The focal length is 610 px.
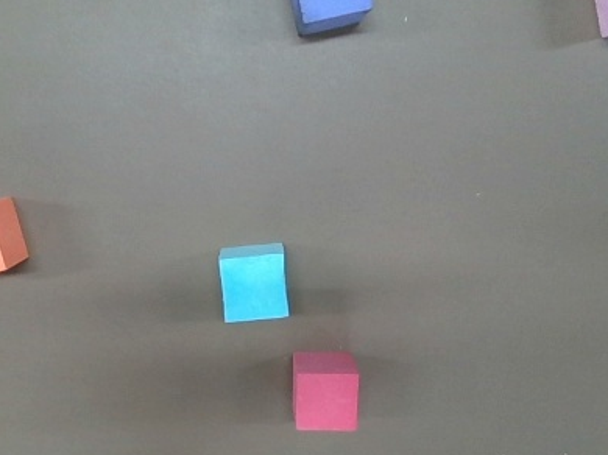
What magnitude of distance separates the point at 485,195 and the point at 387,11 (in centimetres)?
19.8

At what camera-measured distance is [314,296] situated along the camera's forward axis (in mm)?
611

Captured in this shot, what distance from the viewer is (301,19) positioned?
0.533m

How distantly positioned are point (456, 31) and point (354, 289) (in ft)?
0.853

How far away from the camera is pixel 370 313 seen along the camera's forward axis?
2.031ft

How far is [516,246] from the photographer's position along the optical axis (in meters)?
0.622

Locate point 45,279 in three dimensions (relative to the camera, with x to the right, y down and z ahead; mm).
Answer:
(-260, 52, 586)

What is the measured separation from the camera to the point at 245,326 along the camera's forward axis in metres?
0.610

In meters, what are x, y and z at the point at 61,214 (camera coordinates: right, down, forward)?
(-0.239, -0.013, 0.578)

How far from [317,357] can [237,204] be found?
0.171 m

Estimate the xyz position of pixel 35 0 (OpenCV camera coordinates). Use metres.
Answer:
(-0.247, -0.208, 0.548)

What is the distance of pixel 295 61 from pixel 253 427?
373 millimetres

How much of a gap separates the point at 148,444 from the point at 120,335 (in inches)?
4.94

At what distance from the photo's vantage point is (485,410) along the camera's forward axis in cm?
64.6

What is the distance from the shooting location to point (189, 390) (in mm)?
615

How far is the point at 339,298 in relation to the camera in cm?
61.4

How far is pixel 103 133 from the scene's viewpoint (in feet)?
1.871

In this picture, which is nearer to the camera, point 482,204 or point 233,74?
point 233,74

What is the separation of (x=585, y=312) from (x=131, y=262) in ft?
1.524

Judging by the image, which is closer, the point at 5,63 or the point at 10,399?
the point at 5,63

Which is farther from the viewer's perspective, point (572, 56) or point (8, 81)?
point (572, 56)
